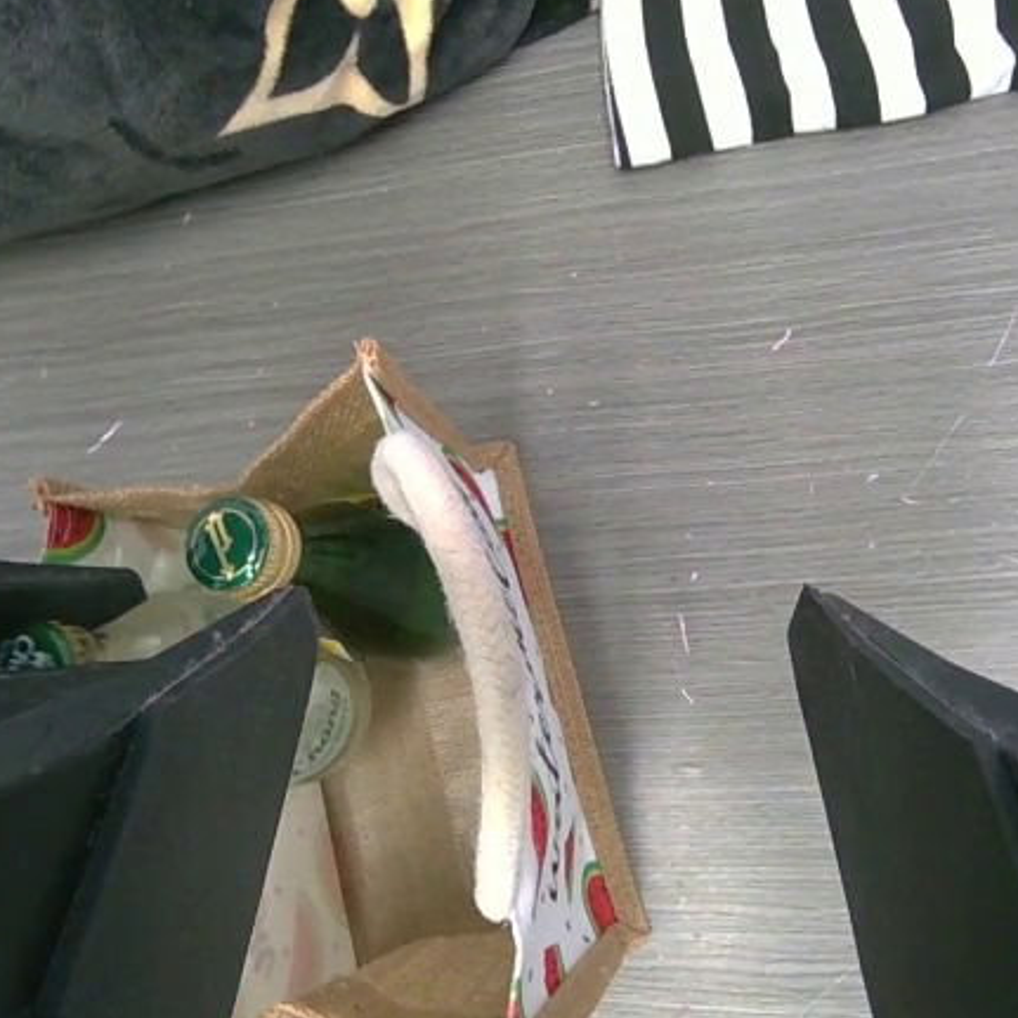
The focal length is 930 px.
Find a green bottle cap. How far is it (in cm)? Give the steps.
Location: (242, 539)
Edges: (187, 547), (301, 547)
Size in pixels = 301 - 187 = 114 px
Physical size ≈ 2.9 cm
Depth = focal length × physical size / size in pixels = 930 × 2.9 / 114 = 23.7 cm
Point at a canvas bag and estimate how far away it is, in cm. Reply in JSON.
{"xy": [452, 981], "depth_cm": 29.6}
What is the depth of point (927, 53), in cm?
40.4
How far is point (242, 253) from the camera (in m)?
0.478
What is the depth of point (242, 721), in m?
0.118
